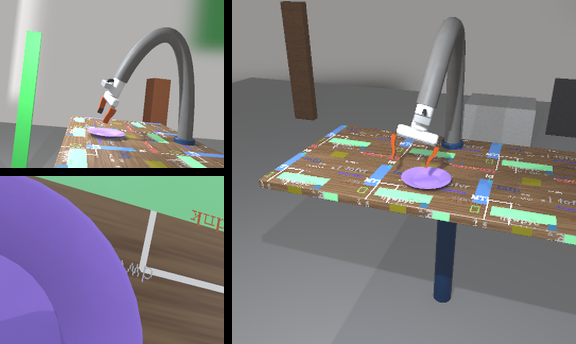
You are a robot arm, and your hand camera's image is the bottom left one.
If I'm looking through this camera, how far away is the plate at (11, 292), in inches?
7.7 in.
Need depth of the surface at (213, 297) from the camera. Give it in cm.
22.3 cm.
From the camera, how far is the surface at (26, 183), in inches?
7.4 in.
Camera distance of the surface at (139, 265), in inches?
8.5 in.
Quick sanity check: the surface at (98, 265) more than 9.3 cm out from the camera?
Yes.
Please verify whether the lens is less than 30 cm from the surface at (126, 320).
Yes.
